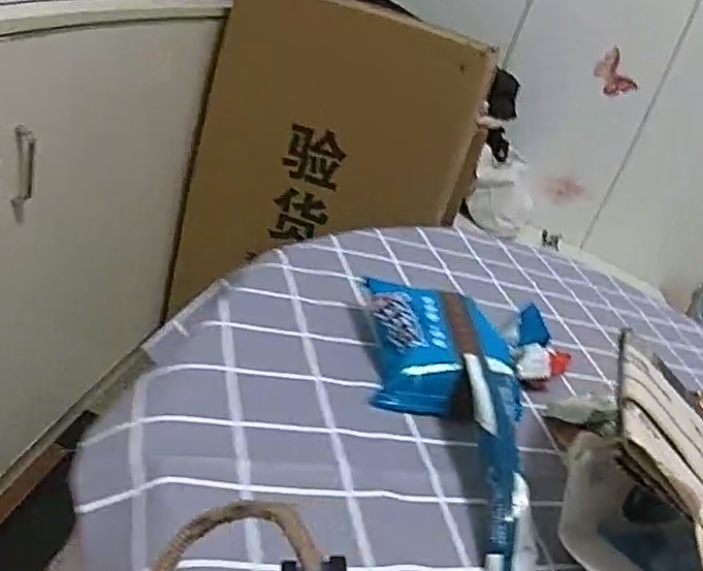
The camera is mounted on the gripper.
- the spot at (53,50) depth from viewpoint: 669 millimeters
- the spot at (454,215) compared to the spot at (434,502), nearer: the spot at (434,502)
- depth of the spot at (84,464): 214 millimeters
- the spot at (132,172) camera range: 976 millimeters
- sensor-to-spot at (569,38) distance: 1529 millimeters
